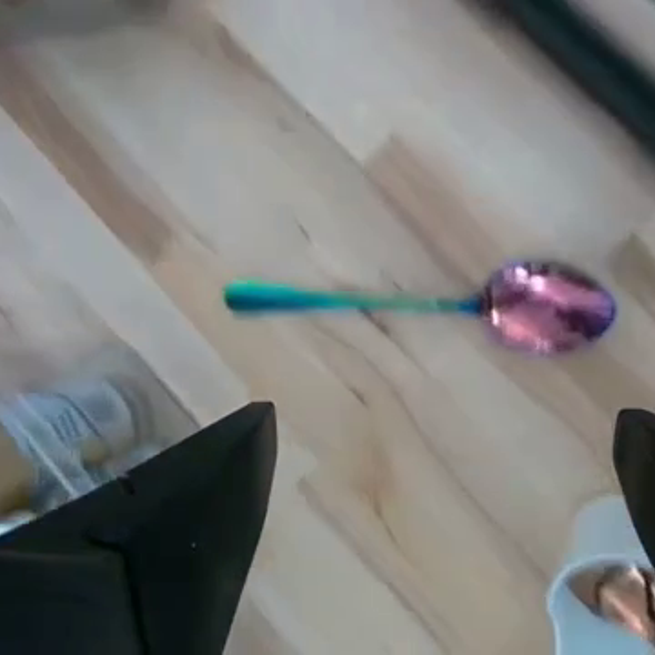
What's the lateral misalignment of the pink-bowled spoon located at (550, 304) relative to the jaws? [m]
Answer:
0.06 m right.
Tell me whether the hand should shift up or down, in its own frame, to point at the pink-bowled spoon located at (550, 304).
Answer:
Down.
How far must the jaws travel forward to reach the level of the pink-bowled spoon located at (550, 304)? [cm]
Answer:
16 cm.
